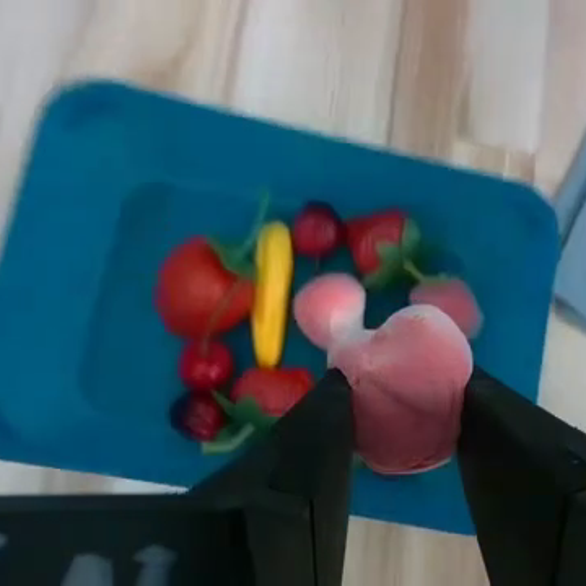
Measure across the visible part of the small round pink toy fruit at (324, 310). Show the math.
Real size ≈ 3.1 cm
Edges: (299, 327), (362, 287)
Apparent size = √((362 − 299)² + (327 − 287)²) = 75 px
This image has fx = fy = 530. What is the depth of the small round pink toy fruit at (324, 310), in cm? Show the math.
Distance = focal length × real size / apparent size = 530 × 3.1 / 75 = 21.9 cm
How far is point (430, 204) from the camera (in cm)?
21.7
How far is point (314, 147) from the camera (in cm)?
19.0
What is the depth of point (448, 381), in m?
0.096
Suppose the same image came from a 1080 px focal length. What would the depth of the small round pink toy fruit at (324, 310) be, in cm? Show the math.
Distance = focal length × real size / apparent size = 1080 × 3.1 / 75 = 44.6 cm
